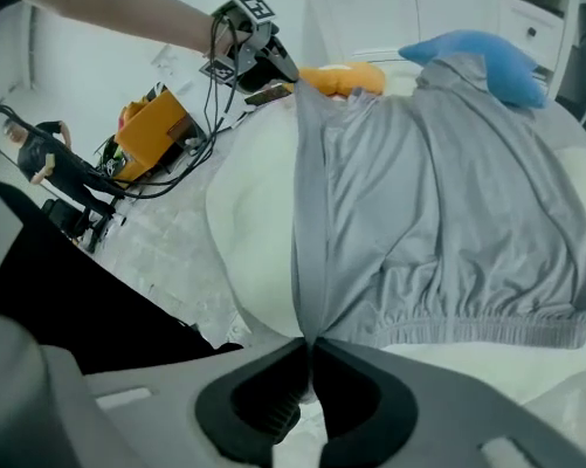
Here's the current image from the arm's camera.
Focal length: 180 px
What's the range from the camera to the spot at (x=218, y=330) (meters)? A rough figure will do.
0.45
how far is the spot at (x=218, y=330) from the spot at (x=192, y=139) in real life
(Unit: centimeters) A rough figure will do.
137
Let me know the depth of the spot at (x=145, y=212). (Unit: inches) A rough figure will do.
47
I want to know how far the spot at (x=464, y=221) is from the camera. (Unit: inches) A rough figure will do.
5
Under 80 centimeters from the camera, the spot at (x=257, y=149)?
Yes.
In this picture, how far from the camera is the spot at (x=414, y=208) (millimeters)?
160
